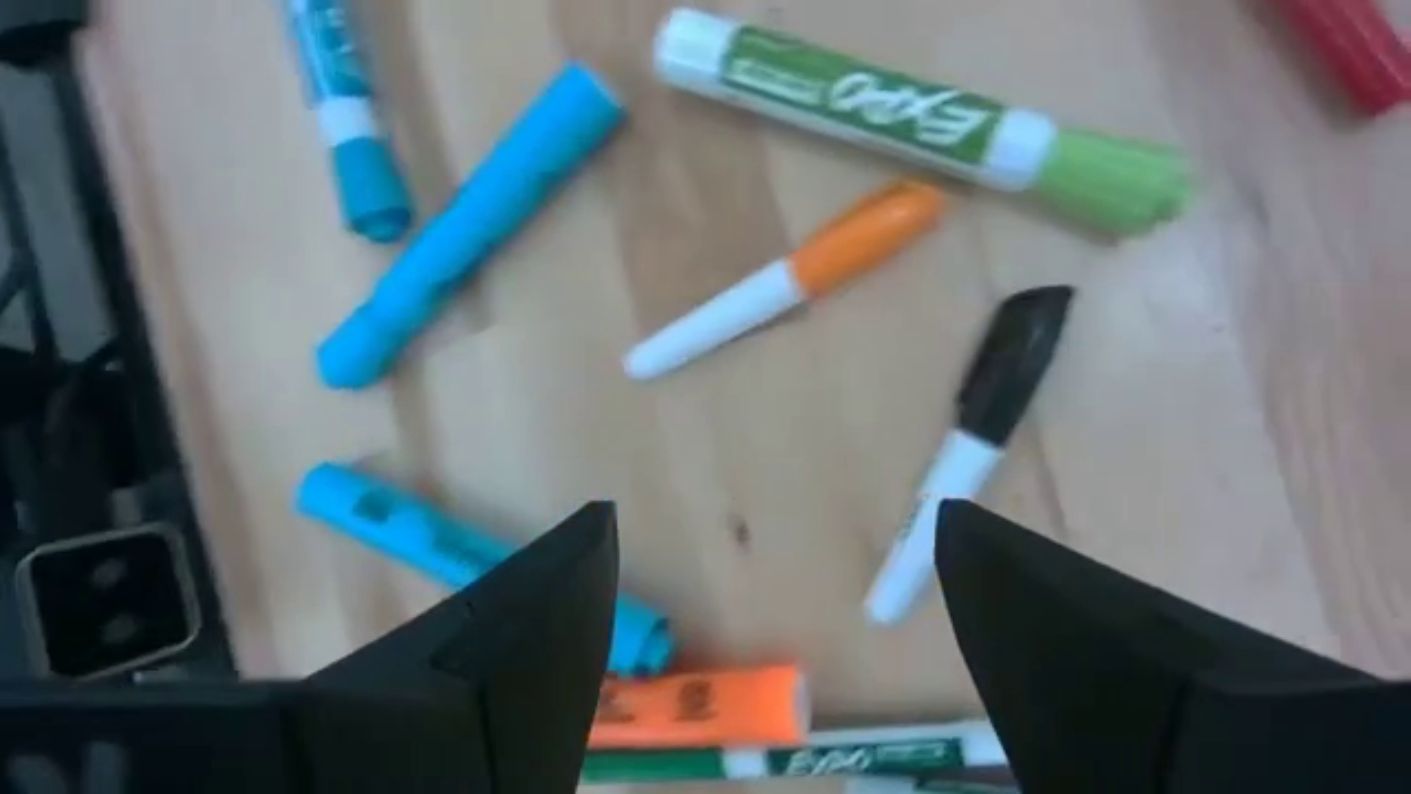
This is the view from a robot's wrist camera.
The estimated length of the green marker at (x=1114, y=179) is 122 mm.
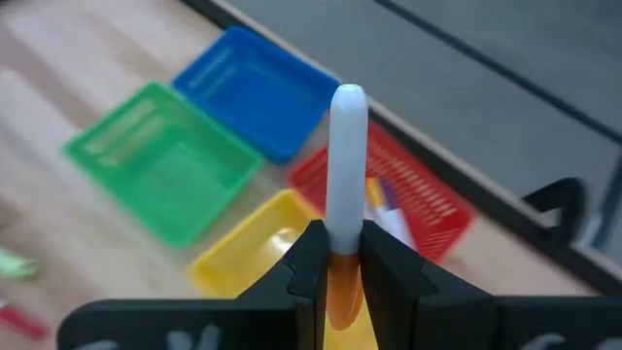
The estimated length of the orange marker at (x=348, y=105) is 81 mm.
